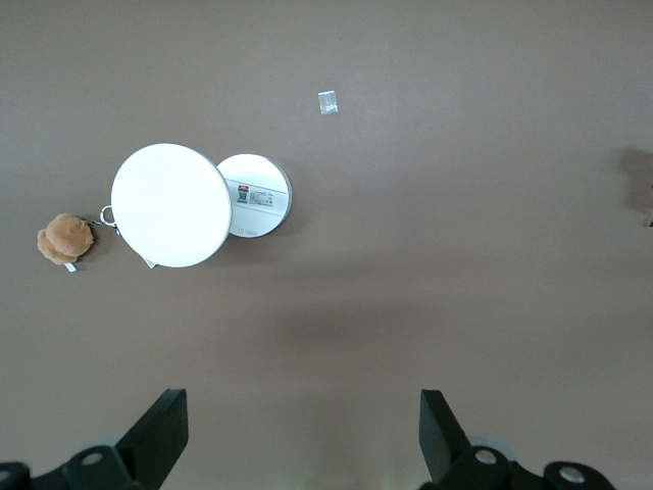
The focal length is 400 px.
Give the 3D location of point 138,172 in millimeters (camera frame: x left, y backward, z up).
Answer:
(177, -363, 71)

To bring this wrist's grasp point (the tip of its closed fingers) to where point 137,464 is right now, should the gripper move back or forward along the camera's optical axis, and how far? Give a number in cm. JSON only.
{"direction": "back", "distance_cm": 5.1}

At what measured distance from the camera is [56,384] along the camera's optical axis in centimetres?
66.1

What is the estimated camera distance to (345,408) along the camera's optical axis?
648 mm

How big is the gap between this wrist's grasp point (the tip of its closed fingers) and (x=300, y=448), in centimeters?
57.3

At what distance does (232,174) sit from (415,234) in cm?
28.0

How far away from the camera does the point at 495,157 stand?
56.4 cm

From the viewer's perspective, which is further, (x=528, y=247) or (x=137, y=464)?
(x=528, y=247)

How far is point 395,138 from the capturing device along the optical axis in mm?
565

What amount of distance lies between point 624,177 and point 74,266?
0.838m

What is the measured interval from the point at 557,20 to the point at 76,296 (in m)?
0.818

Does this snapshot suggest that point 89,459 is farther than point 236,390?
No

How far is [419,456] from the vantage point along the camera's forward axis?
25.92 inches

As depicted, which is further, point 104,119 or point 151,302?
point 151,302

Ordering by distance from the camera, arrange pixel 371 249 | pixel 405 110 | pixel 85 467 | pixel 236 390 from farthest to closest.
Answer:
pixel 236 390, pixel 371 249, pixel 405 110, pixel 85 467

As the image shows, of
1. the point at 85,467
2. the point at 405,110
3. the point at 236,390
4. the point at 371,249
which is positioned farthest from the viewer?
the point at 236,390

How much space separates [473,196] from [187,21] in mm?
475

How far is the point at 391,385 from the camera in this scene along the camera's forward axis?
63.6 centimetres

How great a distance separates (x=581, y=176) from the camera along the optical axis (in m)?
0.564

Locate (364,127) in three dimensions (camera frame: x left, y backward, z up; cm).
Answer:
(-5.0, -56.4, 17.5)

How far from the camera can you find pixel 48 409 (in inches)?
26.43

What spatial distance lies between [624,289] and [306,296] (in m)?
0.482

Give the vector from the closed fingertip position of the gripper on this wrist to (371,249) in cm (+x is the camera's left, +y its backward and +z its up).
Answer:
(-7.4, -43.3, 6.2)

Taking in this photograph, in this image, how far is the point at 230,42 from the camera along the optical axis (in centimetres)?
54.9

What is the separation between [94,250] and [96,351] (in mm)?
171

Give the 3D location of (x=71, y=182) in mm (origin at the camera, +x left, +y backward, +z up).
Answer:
(392, -596, 102)

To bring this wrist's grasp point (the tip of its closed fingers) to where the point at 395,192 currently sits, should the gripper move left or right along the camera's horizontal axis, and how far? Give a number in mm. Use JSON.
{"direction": "right", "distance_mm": 106}
